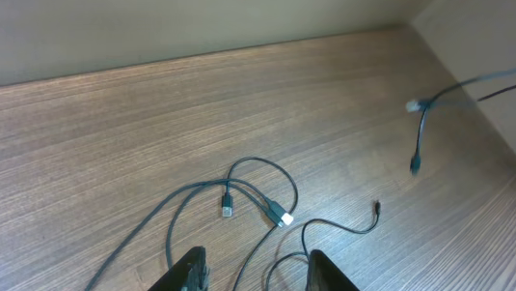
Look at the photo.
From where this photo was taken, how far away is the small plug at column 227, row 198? 44.6 cm.
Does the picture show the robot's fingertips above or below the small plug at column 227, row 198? Below.
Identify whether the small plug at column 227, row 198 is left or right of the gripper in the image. Left.
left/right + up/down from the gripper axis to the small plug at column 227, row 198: Left by 4.8 cm, down by 18.3 cm.
